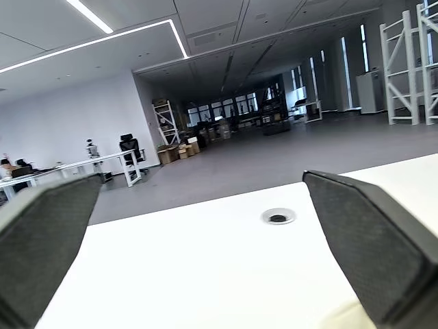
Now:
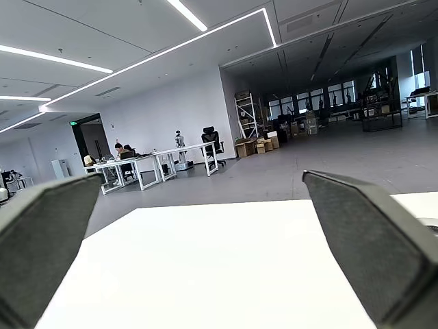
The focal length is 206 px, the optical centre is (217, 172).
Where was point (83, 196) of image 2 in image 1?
on the gripper
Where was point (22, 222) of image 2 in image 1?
on the gripper
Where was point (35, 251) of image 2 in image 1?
on the gripper
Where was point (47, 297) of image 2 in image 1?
on the gripper
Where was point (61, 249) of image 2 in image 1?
on the gripper
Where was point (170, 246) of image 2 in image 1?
hidden
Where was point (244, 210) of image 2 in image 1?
[146, 220]
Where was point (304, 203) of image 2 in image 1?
[203, 205]
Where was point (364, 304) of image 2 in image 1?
on the gripper
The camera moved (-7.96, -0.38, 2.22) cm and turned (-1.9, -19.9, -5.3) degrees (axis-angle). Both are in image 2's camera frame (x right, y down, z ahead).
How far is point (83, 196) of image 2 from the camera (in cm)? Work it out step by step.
Same point in image 1: it moves with the camera, so can't triangulate
Estimated depth ≈ 8.2 cm
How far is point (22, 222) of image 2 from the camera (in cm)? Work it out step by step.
Same point in image 1: it moves with the camera, so can't triangulate
Estimated depth ≈ 6.0 cm
